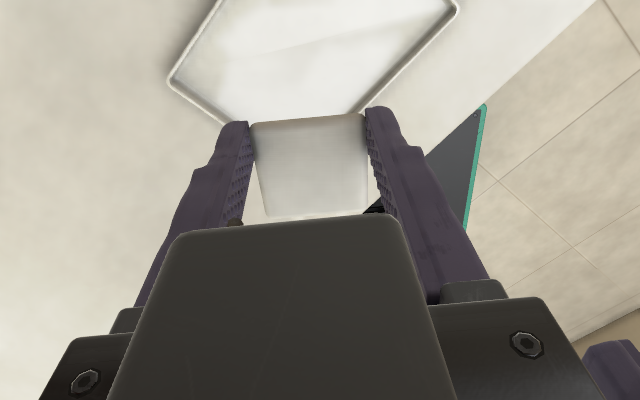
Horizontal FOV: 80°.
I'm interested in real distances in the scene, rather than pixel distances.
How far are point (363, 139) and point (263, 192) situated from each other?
0.051 meters

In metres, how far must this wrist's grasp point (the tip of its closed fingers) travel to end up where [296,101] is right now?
0.150

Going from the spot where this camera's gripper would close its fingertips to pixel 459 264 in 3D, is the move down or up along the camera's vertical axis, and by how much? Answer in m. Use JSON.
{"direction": "down", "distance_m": 0.044}

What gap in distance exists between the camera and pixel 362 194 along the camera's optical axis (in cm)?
17.7

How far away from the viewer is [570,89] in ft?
3.649

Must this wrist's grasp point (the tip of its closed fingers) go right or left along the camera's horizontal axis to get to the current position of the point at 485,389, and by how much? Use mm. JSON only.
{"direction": "right", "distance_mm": 28}

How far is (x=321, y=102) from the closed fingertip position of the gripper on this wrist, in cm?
15.1

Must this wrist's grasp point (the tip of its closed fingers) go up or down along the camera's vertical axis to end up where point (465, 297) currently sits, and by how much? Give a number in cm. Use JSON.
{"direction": "down", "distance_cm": 4.9}

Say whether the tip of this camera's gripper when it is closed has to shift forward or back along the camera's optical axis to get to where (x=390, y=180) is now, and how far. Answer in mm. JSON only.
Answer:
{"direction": "back", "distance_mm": 51}

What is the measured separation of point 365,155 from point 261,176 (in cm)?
4.7

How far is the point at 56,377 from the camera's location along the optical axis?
60 millimetres

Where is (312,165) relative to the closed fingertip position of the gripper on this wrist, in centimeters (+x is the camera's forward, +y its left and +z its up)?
(0.1, -0.2, -1.5)

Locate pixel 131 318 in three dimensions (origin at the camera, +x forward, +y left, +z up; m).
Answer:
(0.077, 0.038, -0.024)

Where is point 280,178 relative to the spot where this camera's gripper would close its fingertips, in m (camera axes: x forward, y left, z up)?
(0.004, 0.012, -0.020)

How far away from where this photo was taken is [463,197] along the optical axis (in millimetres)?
1024

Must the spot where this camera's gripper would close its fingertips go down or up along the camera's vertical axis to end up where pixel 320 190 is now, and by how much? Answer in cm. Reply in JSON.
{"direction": "down", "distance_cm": 2.5}

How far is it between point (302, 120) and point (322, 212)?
47 millimetres

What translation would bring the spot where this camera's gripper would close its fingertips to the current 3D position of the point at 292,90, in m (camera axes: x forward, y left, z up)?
(0.136, 0.017, 0.057)

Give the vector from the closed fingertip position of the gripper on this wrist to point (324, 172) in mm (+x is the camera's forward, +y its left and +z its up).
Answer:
(3, -7, -18)

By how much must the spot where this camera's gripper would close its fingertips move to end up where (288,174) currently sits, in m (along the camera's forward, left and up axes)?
(0.003, 0.009, -0.018)
